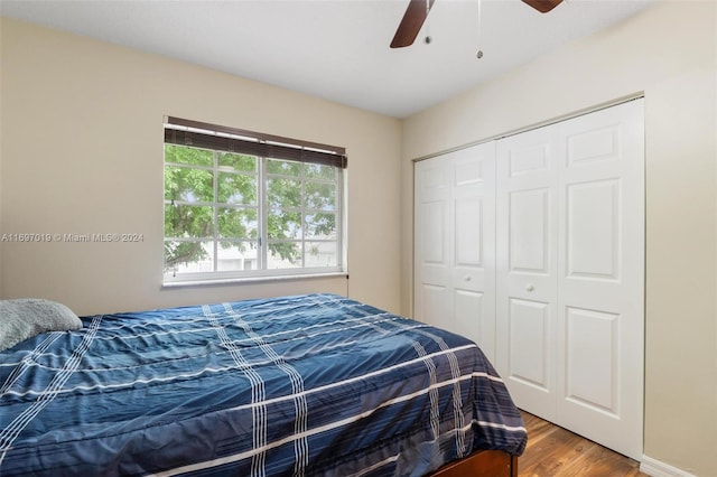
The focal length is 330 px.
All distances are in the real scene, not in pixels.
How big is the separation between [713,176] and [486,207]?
4.07 ft

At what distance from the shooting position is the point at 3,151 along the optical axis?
1815mm

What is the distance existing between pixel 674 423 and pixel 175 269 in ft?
10.2

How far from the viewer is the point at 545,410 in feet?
7.29

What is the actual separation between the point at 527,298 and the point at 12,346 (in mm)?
2756

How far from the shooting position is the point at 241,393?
3.09 feet

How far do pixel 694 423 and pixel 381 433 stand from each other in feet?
5.43

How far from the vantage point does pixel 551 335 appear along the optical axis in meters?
2.18

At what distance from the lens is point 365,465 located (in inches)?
41.5

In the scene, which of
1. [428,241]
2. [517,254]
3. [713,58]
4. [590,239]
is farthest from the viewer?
[428,241]

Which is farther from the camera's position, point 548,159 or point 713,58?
point 548,159

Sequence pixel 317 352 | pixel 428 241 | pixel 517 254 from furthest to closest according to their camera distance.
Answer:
1. pixel 428 241
2. pixel 517 254
3. pixel 317 352

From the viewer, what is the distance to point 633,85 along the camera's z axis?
5.93 ft

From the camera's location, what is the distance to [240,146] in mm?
2533

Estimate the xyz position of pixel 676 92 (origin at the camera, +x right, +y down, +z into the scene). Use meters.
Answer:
(1.62, -0.75, 1.66)

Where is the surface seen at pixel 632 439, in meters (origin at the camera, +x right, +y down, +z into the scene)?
(1.52, 1.11, 1.80)

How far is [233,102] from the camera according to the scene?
8.09 feet

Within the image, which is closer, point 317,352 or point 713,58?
point 317,352

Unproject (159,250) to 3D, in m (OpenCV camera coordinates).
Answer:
(-1.36, 0.08, 2.23)

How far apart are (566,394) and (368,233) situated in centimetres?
194

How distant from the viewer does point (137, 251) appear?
2150 millimetres

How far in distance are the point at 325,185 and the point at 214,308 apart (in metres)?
1.48

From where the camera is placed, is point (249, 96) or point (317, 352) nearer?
point (317, 352)
